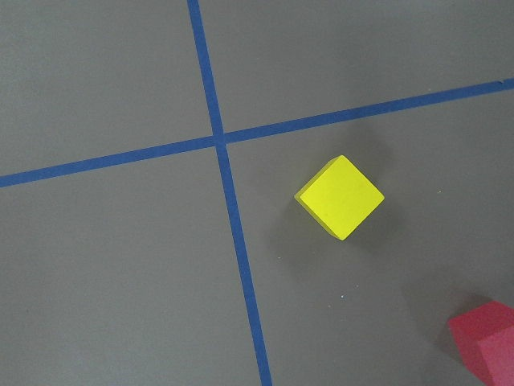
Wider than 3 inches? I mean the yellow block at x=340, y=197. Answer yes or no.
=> No.
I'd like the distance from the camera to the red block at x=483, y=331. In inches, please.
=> ~12.2 inches.
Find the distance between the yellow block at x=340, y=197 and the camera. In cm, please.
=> ~29.6 centimeters.
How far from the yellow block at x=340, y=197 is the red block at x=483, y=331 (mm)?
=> ~166 millimeters.
